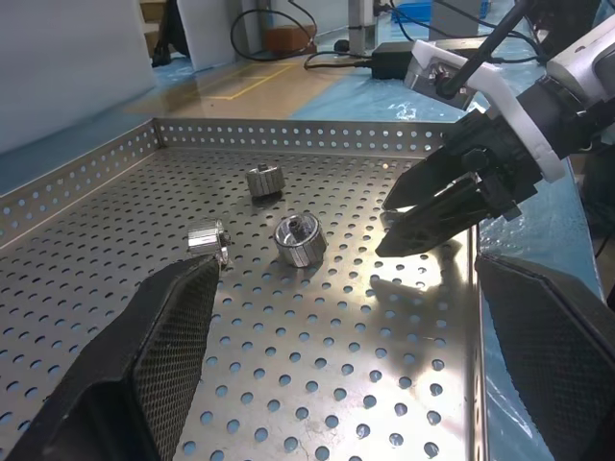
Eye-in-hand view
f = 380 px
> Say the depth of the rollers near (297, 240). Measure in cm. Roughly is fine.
29 cm
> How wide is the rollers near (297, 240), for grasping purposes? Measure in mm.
34 mm
